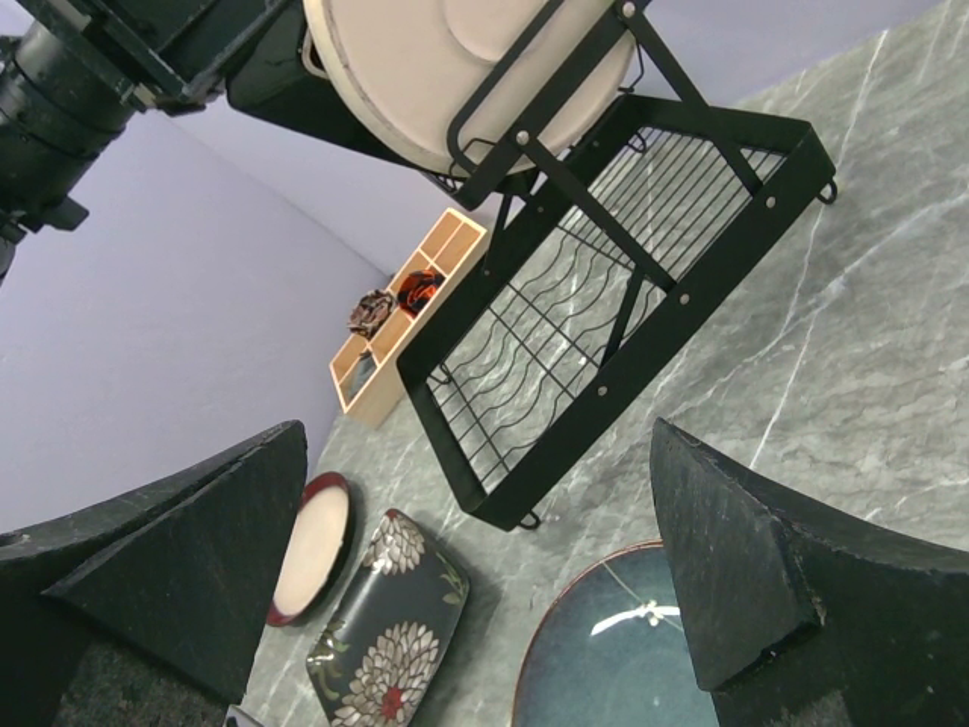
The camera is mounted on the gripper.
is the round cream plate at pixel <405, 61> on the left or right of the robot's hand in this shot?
left
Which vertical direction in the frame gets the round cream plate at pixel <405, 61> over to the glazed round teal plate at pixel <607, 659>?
down
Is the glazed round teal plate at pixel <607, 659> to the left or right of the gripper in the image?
right
